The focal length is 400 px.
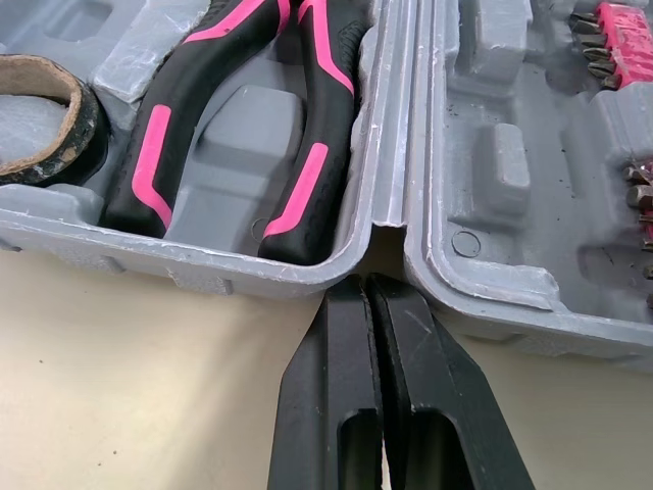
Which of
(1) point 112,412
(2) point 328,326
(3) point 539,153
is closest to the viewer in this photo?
(2) point 328,326

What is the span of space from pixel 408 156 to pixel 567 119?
0.067 m

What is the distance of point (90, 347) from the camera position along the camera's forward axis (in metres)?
0.094

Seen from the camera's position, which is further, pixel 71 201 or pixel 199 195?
pixel 199 195

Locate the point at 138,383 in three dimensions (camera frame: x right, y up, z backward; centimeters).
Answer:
(-4.4, -3.1, -9.2)

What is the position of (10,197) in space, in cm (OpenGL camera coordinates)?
(-6.5, 1.0, -8.0)

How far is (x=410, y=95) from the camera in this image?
0.333ft

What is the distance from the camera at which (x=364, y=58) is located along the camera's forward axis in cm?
11.0

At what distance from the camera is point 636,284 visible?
9.8 centimetres

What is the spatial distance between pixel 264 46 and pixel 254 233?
0.064 meters

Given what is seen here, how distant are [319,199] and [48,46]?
0.316 ft

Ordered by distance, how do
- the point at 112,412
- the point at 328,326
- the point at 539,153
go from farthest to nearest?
the point at 539,153
the point at 112,412
the point at 328,326

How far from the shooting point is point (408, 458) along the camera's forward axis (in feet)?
0.192

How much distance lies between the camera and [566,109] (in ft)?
0.408

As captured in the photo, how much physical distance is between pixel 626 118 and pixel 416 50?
6.2 centimetres

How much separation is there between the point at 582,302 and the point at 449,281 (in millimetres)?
45

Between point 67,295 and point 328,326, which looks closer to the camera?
point 328,326

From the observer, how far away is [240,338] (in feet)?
0.319

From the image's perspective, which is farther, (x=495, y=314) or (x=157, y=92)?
(x=157, y=92)

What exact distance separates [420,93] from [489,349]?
6.7cm

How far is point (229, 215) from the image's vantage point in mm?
101

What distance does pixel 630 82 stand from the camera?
4.72 inches

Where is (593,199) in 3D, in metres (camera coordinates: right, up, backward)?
(0.072, 0.013, -0.108)
